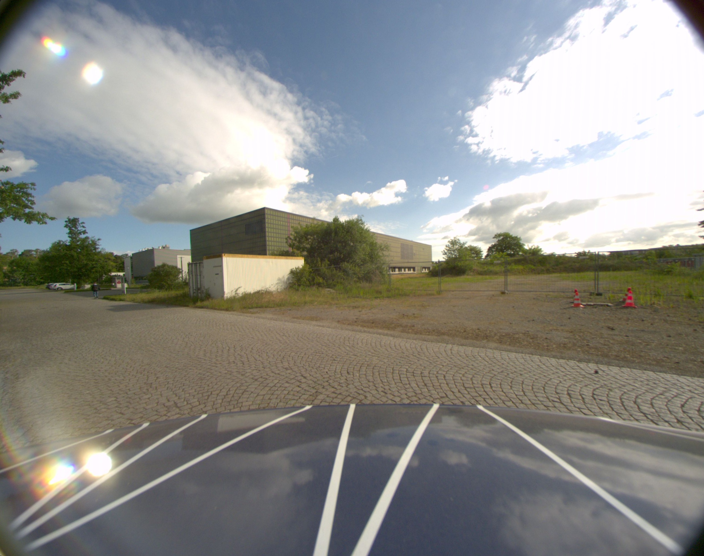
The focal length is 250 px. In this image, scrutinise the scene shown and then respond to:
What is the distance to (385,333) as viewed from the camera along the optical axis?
6.80 metres

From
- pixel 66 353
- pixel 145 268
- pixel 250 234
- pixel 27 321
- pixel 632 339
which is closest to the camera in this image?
pixel 632 339

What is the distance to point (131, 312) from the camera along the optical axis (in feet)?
41.1

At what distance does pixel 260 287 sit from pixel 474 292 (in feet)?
44.6

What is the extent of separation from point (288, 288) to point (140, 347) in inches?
446

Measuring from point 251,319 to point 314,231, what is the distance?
1631 cm

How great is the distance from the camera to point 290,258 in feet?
57.5

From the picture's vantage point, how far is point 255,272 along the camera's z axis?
1539 centimetres

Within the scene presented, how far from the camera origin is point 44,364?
17.0 feet

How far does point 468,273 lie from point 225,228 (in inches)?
1732

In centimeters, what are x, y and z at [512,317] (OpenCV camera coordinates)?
(513, 120, 799)

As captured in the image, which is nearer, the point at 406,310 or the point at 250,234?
the point at 406,310

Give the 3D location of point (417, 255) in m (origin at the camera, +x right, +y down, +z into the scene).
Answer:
(19.64, -7.53, 75.18)

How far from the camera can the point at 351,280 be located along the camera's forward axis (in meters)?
19.3

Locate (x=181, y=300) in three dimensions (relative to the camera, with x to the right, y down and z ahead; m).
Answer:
(-10.68, 1.22, 15.31)

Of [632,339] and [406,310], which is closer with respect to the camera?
[632,339]

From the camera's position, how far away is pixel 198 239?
43814mm

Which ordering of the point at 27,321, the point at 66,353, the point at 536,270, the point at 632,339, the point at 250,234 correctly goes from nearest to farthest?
1. the point at 632,339
2. the point at 66,353
3. the point at 27,321
4. the point at 250,234
5. the point at 536,270

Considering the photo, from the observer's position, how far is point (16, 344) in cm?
702

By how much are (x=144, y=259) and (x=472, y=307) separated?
76927 mm

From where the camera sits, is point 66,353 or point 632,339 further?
point 66,353

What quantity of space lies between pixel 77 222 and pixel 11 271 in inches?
1194

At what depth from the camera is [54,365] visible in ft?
16.7
